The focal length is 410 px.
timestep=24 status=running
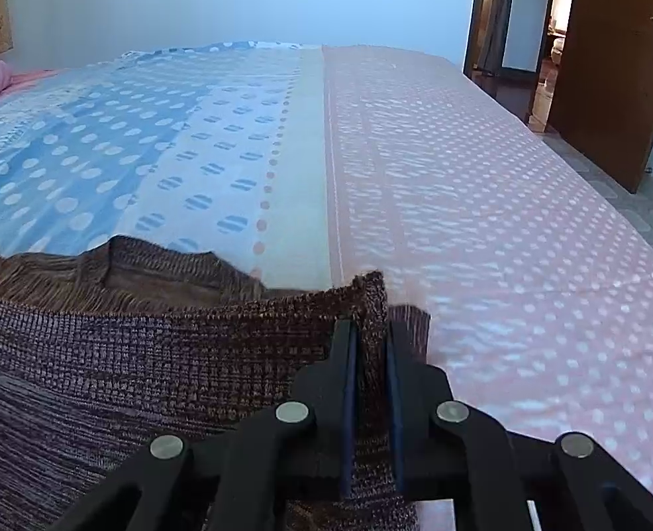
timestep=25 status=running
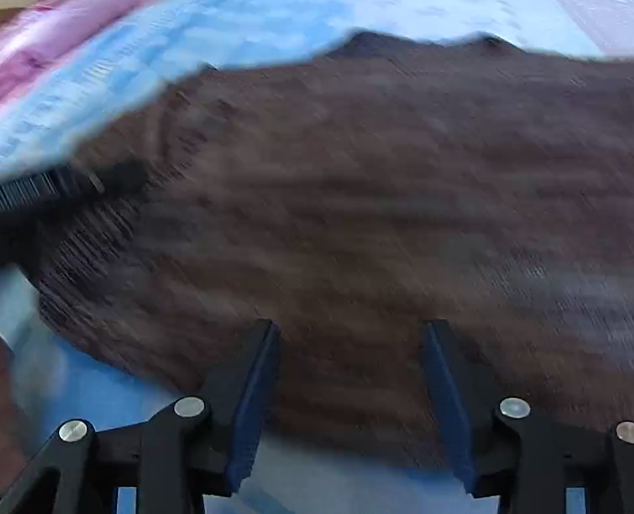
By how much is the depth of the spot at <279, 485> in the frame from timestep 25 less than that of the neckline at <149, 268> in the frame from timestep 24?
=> 226 mm
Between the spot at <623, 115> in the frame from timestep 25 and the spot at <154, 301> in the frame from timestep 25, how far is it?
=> Around 253 mm
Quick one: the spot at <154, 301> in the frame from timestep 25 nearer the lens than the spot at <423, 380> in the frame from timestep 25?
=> No
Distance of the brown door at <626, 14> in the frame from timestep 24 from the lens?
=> Around 1444 mm
